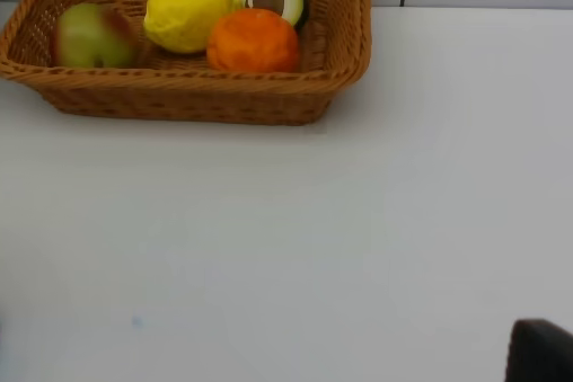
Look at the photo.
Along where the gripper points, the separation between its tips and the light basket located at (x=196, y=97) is 41.2 cm.
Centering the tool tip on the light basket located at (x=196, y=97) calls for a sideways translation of 1.9 cm to the left.
